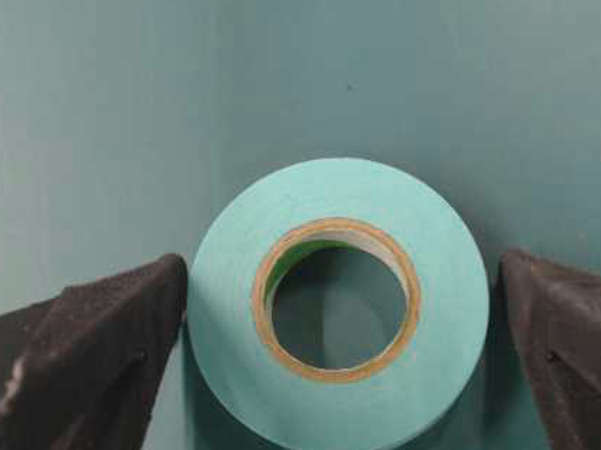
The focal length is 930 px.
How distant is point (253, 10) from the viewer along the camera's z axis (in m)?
0.19

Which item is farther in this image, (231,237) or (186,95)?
(186,95)

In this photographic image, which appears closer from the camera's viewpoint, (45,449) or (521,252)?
(45,449)

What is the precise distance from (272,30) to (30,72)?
0.05 metres

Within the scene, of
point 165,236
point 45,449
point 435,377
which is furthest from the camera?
point 165,236

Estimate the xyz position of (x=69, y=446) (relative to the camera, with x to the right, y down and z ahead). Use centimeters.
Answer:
(-3.1, 2.9, 12.3)

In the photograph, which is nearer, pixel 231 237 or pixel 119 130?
pixel 231 237

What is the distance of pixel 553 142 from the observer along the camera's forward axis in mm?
177

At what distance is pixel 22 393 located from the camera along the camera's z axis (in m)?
0.10

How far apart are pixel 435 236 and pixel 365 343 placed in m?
0.02

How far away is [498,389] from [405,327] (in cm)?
2.2

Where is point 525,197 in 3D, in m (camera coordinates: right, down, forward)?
(0.043, -0.005, 0.175)

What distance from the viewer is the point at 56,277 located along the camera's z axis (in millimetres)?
180

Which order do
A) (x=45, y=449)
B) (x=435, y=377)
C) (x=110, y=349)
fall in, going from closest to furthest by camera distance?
(x=45, y=449)
(x=110, y=349)
(x=435, y=377)

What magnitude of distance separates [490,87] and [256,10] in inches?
1.99

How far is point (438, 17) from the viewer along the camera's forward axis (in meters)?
0.19

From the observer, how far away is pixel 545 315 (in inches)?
5.54

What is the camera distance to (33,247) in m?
0.18

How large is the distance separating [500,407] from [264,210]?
0.06m

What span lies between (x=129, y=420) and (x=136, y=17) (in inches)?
3.68

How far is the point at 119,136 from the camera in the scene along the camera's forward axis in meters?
0.19

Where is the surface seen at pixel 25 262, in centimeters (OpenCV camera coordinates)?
(-5.3, 0.7, 18.2)

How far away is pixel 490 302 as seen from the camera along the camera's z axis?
0.17 metres
